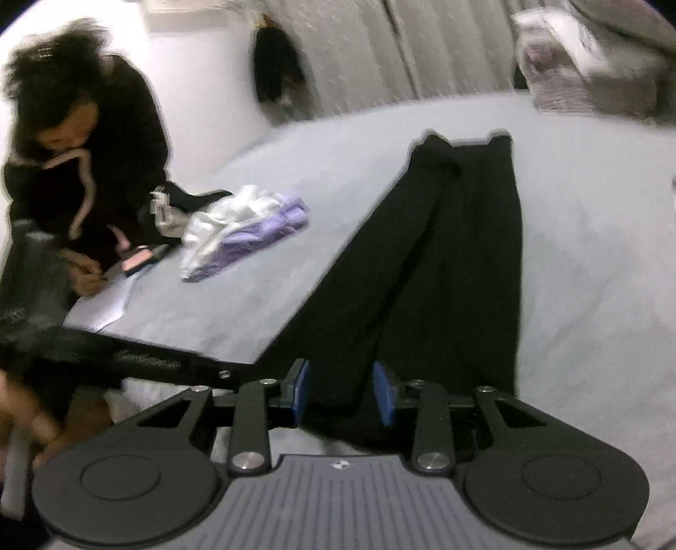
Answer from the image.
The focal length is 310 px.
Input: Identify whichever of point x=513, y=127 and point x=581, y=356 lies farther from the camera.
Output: Point x=513, y=127.
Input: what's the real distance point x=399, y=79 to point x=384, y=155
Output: Approx. 2.130 m.
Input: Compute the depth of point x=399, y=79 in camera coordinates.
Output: Approx. 2.130 m.
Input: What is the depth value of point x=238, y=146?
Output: Approx. 2.297 m.
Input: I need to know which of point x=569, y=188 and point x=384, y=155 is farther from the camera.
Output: Point x=384, y=155.
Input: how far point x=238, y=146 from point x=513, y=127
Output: Approx. 2.268 m.
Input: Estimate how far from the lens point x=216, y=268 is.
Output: Approx. 0.407 m.
